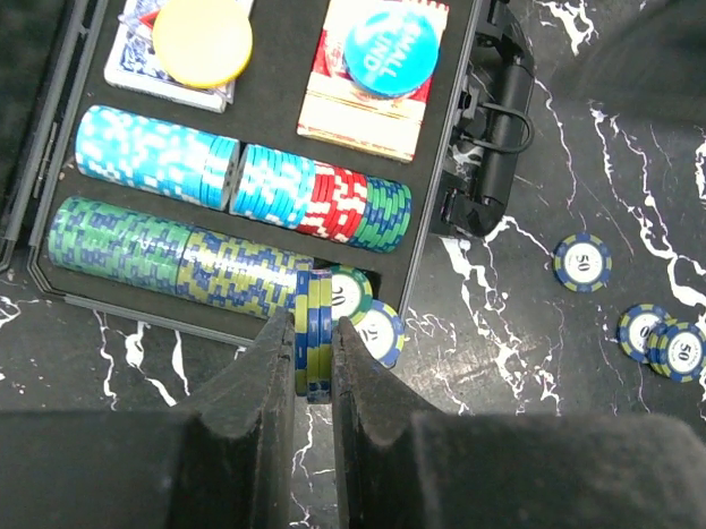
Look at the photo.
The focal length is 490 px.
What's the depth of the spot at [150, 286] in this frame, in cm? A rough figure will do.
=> ~25 cm
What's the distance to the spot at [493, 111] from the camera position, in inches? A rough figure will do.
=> ~12 in
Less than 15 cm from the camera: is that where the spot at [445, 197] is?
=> nope
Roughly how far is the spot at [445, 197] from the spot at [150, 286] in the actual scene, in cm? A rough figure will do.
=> ~17 cm
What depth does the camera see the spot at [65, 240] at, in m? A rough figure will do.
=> ~0.24 m
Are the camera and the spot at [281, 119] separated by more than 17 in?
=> nope
